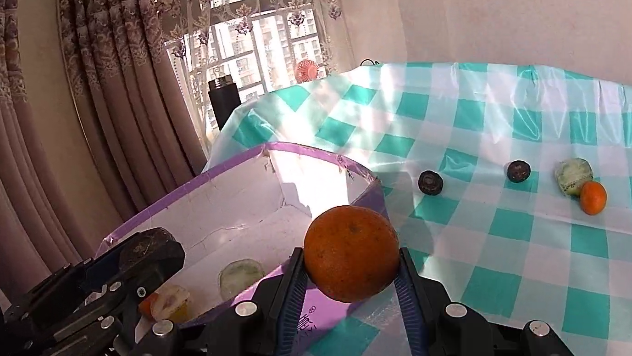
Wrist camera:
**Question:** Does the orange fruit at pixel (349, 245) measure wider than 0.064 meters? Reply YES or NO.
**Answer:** NO.

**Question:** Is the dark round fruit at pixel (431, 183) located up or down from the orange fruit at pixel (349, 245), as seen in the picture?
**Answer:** up

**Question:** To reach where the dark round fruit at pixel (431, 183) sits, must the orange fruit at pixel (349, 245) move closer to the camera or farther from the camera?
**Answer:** farther

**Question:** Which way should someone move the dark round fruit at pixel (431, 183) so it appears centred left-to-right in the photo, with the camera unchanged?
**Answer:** left

